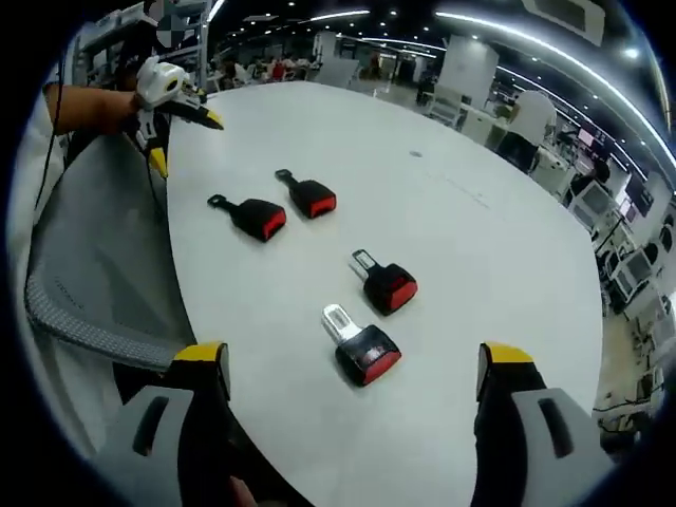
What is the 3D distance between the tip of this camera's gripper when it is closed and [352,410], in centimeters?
13.7

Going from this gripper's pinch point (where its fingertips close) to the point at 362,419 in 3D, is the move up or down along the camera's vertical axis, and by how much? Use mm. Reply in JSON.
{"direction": "down", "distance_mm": 121}

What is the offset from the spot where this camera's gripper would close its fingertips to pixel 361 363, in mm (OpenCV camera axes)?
(15, 57, 97)

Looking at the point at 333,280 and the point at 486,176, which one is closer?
the point at 333,280

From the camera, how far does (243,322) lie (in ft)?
0.876

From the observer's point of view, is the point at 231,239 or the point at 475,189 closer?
the point at 231,239

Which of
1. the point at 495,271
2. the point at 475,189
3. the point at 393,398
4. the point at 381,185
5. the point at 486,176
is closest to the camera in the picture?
the point at 393,398

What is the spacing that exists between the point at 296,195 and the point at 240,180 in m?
0.226

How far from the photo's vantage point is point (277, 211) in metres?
0.394

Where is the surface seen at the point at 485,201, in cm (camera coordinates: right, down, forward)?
(50.9, -19.1, 68.3)

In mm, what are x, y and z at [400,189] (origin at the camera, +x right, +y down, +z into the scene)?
(162, -186, 618)

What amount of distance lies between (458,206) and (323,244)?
0.454 metres

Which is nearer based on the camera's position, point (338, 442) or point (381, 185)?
point (338, 442)

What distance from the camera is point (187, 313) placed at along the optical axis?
25.8 centimetres

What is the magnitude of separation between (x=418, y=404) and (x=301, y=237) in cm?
33.2

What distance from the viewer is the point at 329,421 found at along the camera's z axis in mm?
192

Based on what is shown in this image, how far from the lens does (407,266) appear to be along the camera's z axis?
38.6 centimetres

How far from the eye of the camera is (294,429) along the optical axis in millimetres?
180

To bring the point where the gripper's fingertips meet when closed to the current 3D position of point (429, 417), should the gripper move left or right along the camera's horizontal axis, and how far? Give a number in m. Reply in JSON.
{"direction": "right", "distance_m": 0.096}

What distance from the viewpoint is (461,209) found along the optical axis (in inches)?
23.36

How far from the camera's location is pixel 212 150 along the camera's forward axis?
0.698 m

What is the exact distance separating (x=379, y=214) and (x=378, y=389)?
0.370 m

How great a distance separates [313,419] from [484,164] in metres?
1.273

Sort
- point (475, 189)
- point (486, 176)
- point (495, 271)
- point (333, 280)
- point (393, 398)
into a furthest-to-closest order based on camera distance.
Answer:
1. point (486, 176)
2. point (475, 189)
3. point (495, 271)
4. point (333, 280)
5. point (393, 398)

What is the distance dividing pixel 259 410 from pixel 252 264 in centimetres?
22.6

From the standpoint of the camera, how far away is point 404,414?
0.668ft

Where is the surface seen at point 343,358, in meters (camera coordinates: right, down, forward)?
(-0.001, 0.119, 0.236)
